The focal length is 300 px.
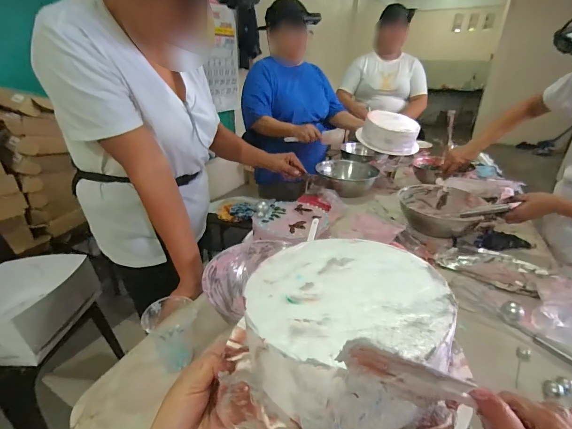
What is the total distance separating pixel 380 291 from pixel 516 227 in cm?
85.2

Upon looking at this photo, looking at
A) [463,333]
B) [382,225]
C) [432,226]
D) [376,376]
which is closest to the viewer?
[376,376]

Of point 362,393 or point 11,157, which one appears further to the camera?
point 11,157

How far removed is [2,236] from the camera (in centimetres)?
107.7

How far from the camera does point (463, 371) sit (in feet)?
0.934

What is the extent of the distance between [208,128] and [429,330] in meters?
0.655

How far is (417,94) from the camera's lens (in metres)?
1.759

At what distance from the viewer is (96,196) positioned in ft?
2.219

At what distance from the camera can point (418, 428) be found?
24.0 centimetres

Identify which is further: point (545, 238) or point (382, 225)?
point (545, 238)

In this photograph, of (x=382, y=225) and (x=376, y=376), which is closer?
(x=376, y=376)

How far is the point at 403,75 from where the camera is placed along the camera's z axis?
173.5 centimetres

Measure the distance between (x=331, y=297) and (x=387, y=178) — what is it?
3.358 ft

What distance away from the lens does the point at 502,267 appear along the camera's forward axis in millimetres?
672

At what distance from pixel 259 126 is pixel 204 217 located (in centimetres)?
53.9

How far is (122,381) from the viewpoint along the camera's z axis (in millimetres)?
461

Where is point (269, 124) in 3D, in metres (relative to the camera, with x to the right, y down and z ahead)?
(-0.063, -0.351, 1.168)

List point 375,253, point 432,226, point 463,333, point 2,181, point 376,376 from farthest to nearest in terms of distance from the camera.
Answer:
point 2,181 → point 432,226 → point 463,333 → point 375,253 → point 376,376

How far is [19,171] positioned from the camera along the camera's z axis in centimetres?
116.9

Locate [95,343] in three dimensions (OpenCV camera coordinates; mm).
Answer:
(-860, 581, 1356)

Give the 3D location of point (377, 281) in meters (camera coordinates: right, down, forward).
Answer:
(0.090, 0.066, 0.296)

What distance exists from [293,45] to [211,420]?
4.664 feet

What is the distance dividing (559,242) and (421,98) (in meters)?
1.252
